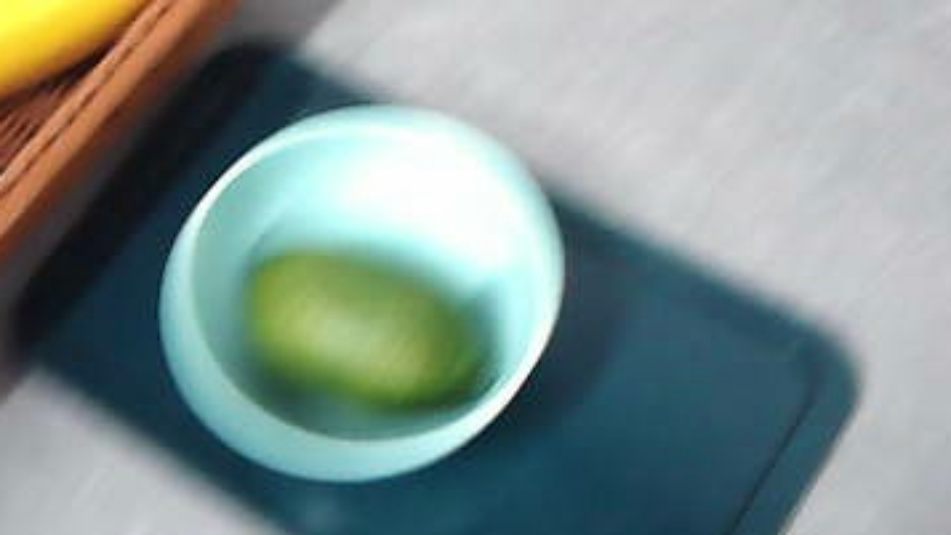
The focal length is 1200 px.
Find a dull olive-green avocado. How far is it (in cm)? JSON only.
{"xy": [342, 323], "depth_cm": 37.0}
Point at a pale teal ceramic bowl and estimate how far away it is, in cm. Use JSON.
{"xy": [408, 187], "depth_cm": 40.5}
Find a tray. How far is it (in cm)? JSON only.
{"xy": [661, 443], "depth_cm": 39.9}
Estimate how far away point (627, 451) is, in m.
0.400
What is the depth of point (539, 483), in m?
0.400
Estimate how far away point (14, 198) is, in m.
0.393
